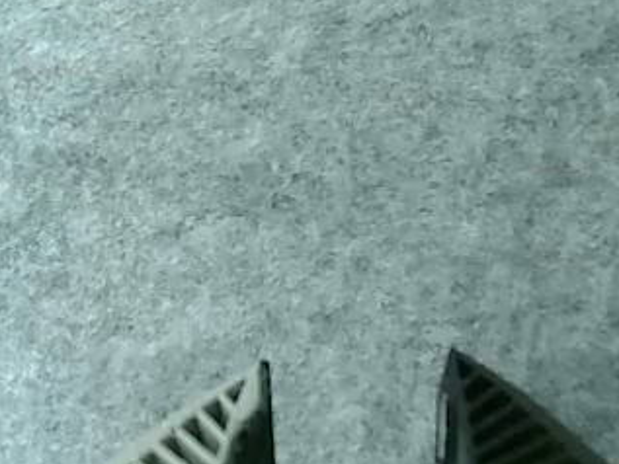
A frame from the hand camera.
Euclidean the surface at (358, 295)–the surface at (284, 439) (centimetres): 3.3
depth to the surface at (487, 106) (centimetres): 19.2
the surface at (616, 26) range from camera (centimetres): 18.8
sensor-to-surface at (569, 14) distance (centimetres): 19.3
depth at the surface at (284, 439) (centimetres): 17.7
